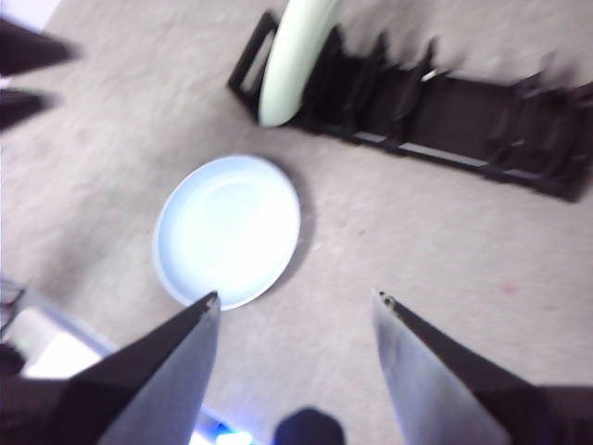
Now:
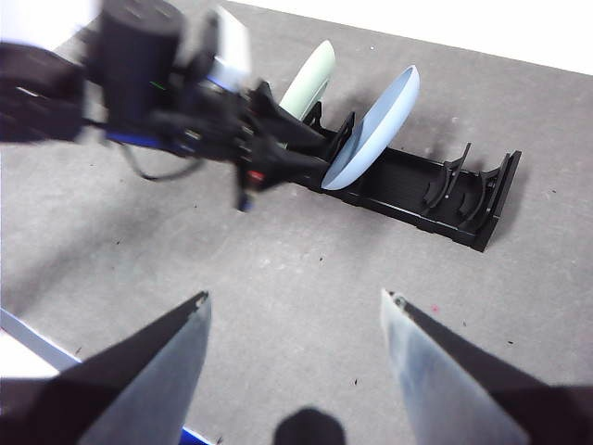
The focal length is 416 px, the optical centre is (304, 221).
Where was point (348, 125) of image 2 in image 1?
[379, 51]
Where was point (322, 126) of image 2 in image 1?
[351, 51]
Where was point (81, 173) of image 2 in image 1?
[101, 156]
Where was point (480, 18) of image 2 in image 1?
out of view
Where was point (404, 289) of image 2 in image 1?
[467, 265]
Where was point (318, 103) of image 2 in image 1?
[336, 27]
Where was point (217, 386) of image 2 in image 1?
[261, 388]
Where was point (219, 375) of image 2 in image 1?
[262, 377]
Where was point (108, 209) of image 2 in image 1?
[133, 195]
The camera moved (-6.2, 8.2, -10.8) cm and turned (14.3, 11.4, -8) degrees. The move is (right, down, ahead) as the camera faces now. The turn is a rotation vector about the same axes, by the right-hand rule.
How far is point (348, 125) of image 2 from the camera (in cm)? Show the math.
In image 1: (379, 51)
Lens distortion: small
With the camera's turn undone = (379, 51) rotated by (-14.3, -11.4, 8) degrees = (307, 170)
Disparity in y = 170 - 125 = 45 px
Pixels from centre = 170 - 221 = -51 px
Depth = (focal length * move down - pixels from centre * move ahead) / disparity = (416 * 8.2 - (-51) * (-10.8)) / 45 = (3411.2 - 550.8) / 45 = 2860.4 / 45 = 63.6 cm
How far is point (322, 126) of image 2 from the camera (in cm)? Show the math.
In image 1: (351, 51)
Lens distortion: small
With the camera's turn undone = (351, 51) rotated by (-14.3, -11.4, 8) degrees = (282, 166)
Disparity in x = 282 - 322 = -40 px
Pixels from centre = 282 - 304 = -22 px
Depth = (focal length * move right - pixels from centre * move ahead) / disparity = (416 * (-6.2) - (-22) * (-10.8)) / (-40) = (-2579.2 - 237.6) / (-40) = -2816.8 / (-40) = 70.4 cm
